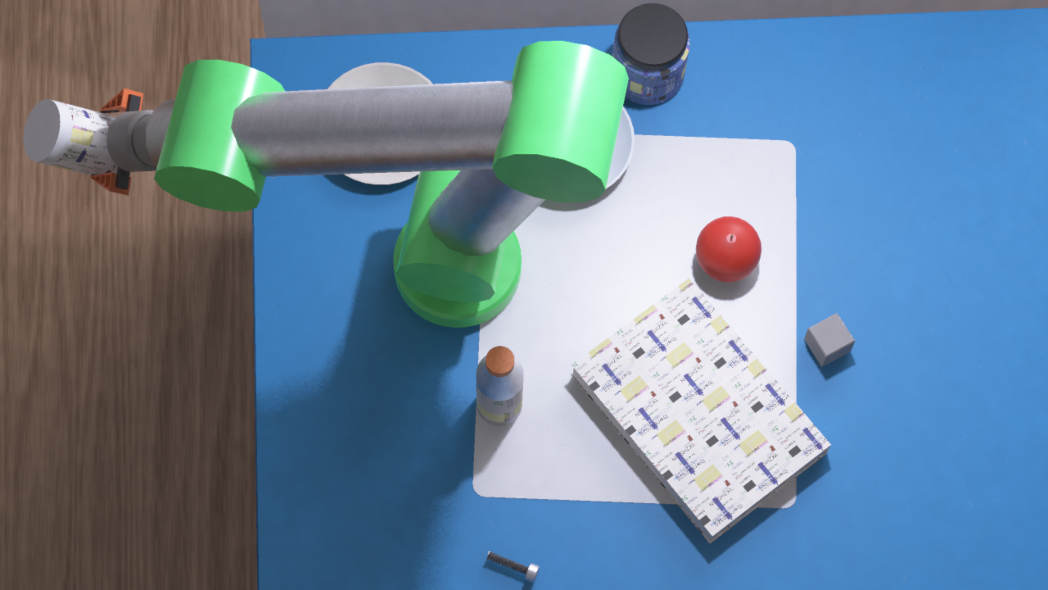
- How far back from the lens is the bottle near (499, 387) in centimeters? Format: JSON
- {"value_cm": 261}
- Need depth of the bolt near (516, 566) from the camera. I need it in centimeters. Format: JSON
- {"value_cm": 266}
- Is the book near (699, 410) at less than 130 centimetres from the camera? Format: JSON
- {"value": false}
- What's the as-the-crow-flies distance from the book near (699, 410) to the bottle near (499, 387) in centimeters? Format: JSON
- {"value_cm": 23}
